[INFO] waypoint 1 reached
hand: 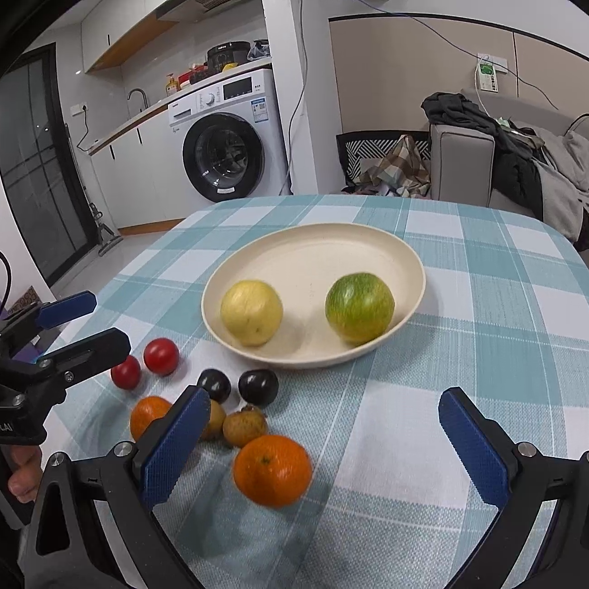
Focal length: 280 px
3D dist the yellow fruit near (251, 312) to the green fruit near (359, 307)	71 mm
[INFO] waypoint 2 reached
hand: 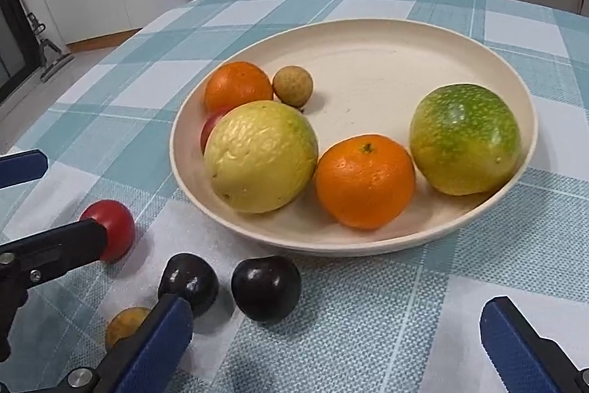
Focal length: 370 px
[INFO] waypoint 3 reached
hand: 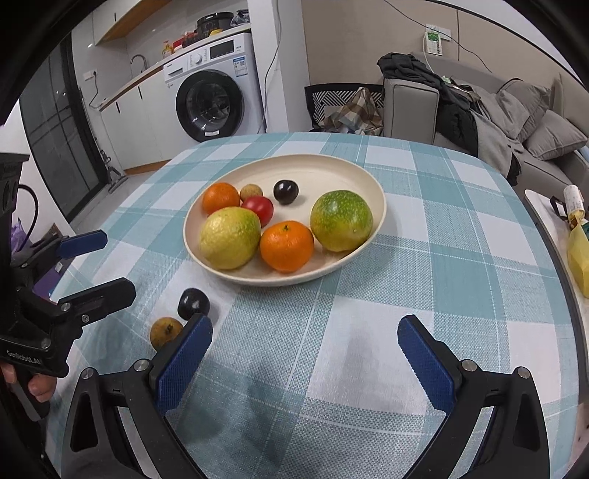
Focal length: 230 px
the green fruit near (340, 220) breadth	45 mm
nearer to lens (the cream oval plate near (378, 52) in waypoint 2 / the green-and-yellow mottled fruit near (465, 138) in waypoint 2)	the green-and-yellow mottled fruit
